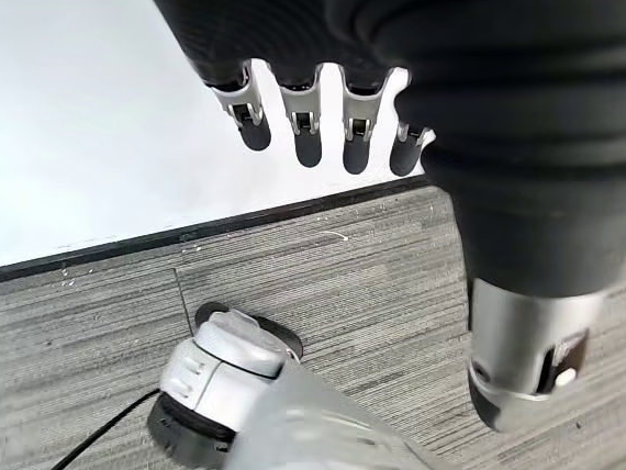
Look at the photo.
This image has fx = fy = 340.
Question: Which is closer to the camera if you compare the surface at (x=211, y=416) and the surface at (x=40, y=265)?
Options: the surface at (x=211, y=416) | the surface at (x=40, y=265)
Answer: the surface at (x=211, y=416)

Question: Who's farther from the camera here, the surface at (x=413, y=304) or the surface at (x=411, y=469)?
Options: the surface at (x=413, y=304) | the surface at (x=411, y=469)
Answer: the surface at (x=413, y=304)

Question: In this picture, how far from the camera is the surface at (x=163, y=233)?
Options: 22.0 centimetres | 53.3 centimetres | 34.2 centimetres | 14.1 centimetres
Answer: 53.3 centimetres

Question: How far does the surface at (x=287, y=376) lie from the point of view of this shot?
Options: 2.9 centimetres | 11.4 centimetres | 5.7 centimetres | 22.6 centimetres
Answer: 22.6 centimetres

